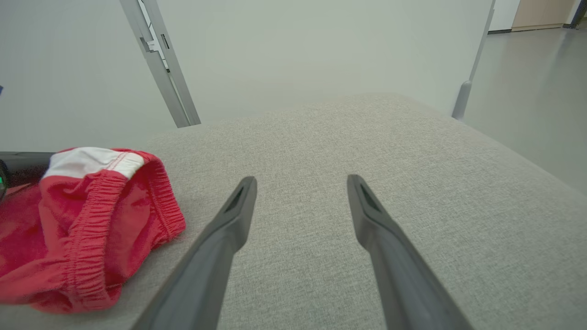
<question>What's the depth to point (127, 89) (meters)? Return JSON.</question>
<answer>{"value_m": 0.620}</answer>
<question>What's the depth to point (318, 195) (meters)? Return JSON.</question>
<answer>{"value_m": 0.232}</answer>
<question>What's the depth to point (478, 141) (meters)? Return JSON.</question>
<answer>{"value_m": 0.293}</answer>
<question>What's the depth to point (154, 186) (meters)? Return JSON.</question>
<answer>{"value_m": 0.196}</answer>
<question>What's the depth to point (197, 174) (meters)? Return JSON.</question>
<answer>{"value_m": 0.273}</answer>
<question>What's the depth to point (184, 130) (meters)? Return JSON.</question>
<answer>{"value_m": 0.407}</answer>
